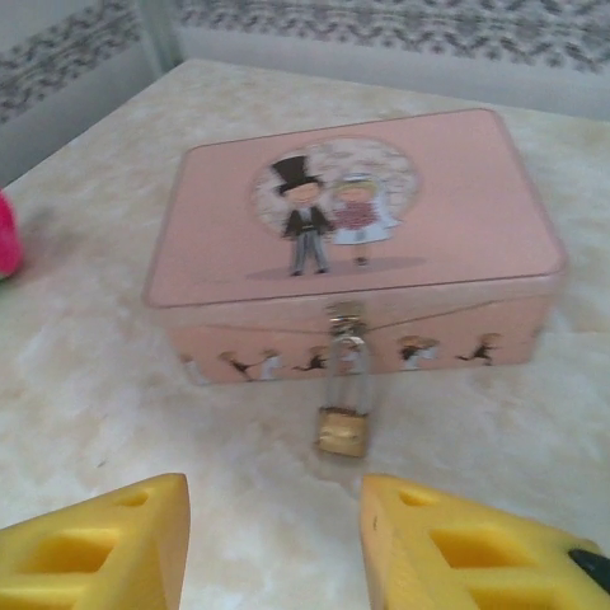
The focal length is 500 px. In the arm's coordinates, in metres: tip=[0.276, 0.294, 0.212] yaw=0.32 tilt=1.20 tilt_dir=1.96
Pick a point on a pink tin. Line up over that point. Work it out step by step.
Pink tin: pixel (355, 216)
Going straight down, the gripper lands: below the image
Offset right in the image ≈ 0.035 m
Offset up in the image ≈ 0.222 m
Image right, in the arm's axes = (cos(yaw), sin(yaw)) = (cos(0.32), sin(0.32)) = (0.949, 0.315)
Image up, in the arm's axes = (-sin(yaw), cos(yaw)) = (-0.315, 0.949)
Move = offset right × image right + offset up × image up = 0.035 × (0.949, 0.315) + 0.222 × (-0.315, 0.949) = (-0.037, 0.222) m
Goal = tip + move = (0.276, 0.294) + (-0.037, 0.222) = (0.239, 0.516) m
Length of the move = √((-0.037)² + 0.222²) = 0.225 m
Lined up already (within 0.02 m)? 0.225 ≥ 0.02, so no
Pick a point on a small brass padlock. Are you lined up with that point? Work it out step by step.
Small brass padlock: pixel (343, 432)
Going straight down, the gripper lands: below the image
Offset right in the image ≈ 0.009 m
Offset up in the image ≈ 0.111 m
Image right, in the arm's axes = (cos(yaw), sin(yaw)) = (cos(0.32), sin(0.32)) = (0.949, 0.315)
Image up, in the arm's axes = (-sin(yaw), cos(yaw)) = (-0.315, 0.949)
Move = offset right × image right + offset up × image up = 0.009 × (0.949, 0.315) + 0.111 × (-0.315, 0.949) = (-0.026, 0.108) m
Goal = tip + move = (0.276, 0.294) + (-0.026, 0.108) = (0.250, 0.402) m
Length of the move = √((-0.026)² + 0.108²) = 0.111 m
Lined up (within 0.02 m)? 0.111 ≥ 0.02, so no
